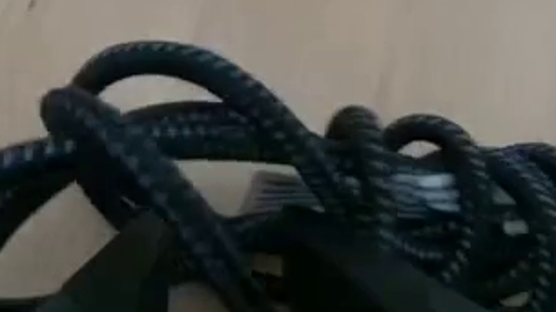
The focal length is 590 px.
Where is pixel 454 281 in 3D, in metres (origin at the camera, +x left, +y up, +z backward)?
(-0.028, -0.020, -0.103)

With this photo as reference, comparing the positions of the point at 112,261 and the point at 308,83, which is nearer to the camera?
the point at 112,261

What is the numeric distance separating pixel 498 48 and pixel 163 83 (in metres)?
0.087

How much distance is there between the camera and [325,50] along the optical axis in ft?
0.470

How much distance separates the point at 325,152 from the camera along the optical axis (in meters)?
0.097

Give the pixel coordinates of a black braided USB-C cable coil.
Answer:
[325,194]

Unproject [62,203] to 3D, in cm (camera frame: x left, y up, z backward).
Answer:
(4.4, -1.0, -11.6)

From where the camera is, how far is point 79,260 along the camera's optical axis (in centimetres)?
11.5

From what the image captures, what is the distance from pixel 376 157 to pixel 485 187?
20mm

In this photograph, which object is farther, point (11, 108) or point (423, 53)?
point (423, 53)

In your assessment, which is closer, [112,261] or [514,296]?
[112,261]

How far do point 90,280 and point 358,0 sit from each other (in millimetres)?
104

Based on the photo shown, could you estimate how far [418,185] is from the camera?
105 millimetres

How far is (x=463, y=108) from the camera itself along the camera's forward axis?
150 mm

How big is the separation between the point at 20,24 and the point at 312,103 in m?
0.068

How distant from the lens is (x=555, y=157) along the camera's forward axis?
116 mm

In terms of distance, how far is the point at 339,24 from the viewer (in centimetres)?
14.6

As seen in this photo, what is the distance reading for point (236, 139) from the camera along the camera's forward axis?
9.4cm
